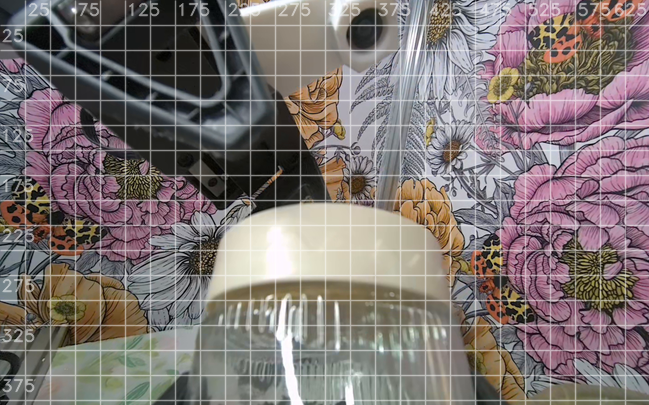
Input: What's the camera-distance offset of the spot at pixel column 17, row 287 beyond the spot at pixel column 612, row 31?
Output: By about 0.127 meters.
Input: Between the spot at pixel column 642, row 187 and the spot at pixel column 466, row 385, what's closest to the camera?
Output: Looks like the spot at pixel column 466, row 385.
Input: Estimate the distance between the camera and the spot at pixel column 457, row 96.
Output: Approximately 0.648 meters.
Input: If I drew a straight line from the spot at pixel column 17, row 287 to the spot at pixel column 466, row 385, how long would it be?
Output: ~0.757 meters
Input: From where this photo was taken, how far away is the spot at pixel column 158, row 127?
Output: Depth: 0.095 meters.
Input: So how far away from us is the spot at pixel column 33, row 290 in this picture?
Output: Depth: 0.563 meters.
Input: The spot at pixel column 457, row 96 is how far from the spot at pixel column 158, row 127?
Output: 0.671 meters
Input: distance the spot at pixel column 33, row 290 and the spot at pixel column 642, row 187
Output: Approximately 0.975 meters.
